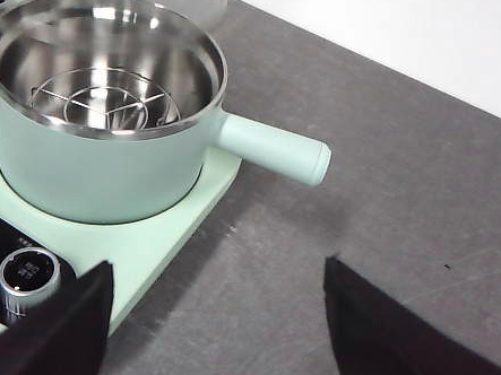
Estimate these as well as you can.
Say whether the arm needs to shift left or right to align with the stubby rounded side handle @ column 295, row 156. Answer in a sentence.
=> To reach the stubby rounded side handle @ column 295, row 156, the hand has to go right.
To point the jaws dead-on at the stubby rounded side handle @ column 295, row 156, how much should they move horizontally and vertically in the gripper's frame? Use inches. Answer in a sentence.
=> The alignment correction needed for the stubby rounded side handle @ column 295, row 156 in the gripper's frame is 2.0 in right and 2.1 in down.
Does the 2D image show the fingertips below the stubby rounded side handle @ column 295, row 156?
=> Yes.
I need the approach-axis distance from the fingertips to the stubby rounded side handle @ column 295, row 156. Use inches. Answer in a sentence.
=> The approach depth from the fingertips to the stubby rounded side handle @ column 295, row 156 is about 8.3 in.
